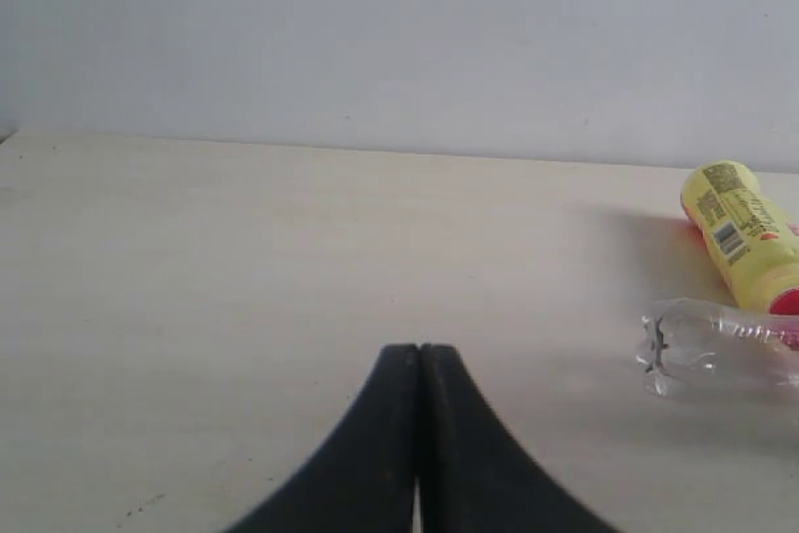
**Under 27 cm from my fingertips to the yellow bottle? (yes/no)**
No.

